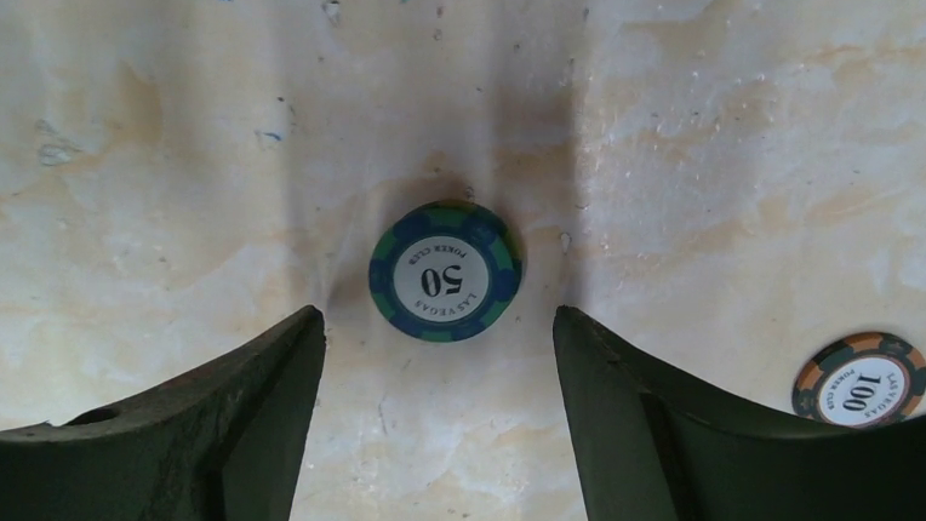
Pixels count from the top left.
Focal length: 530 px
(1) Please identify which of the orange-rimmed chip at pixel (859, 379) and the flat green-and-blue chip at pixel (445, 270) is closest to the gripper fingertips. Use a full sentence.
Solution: From the fingertips, the nearer of the orange-rimmed chip at pixel (859, 379) and the flat green-and-blue chip at pixel (445, 270) is the flat green-and-blue chip.
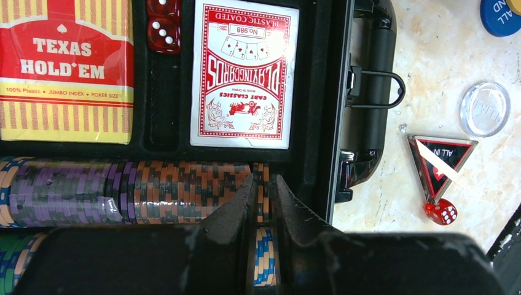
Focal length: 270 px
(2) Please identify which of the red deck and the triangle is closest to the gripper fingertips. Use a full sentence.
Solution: From the fingertips, the nearer of the red deck and the triangle is the red deck.
